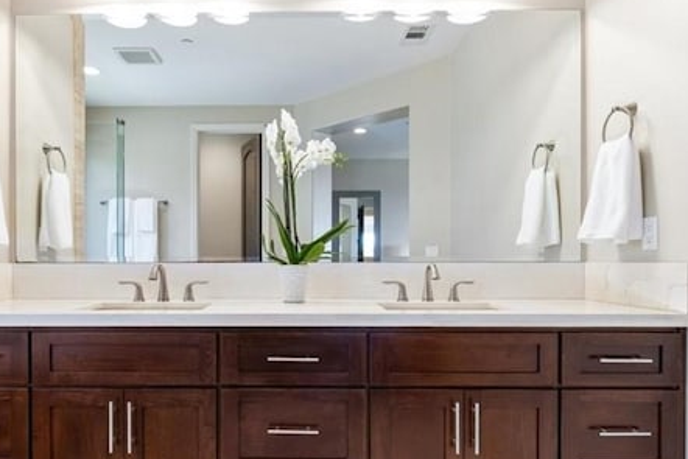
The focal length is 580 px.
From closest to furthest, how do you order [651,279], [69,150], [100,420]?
[100,420]
[651,279]
[69,150]

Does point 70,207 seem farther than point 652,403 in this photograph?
Yes

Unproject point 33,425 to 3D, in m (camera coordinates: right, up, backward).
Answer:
(-0.98, -0.62, -1.73)

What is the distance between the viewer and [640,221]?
7.01 feet

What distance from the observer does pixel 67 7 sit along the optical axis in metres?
2.42

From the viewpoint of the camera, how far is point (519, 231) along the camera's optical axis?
98.4 inches

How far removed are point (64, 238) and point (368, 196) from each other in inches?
51.6

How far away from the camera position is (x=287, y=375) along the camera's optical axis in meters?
1.79

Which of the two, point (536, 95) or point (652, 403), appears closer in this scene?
point (652, 403)

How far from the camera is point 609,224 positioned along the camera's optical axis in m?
2.17

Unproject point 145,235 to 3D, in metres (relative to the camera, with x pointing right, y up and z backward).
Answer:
(-0.86, -0.03, -2.43)

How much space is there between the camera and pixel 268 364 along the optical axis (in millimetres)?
1795

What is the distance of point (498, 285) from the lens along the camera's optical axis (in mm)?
2487

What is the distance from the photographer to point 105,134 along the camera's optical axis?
2.46 m

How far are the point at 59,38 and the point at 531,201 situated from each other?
6.92 feet

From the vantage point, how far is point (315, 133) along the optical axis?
8.25ft

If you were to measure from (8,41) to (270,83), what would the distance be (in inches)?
44.0

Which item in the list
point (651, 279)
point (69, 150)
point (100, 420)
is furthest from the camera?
point (69, 150)

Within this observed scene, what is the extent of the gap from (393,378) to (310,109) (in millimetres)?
1245

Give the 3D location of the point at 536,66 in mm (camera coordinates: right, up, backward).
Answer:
(796, 679, -2534)

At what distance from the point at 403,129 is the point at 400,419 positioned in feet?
4.11

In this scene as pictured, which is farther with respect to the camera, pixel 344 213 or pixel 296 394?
pixel 344 213

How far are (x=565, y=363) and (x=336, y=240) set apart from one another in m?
1.01
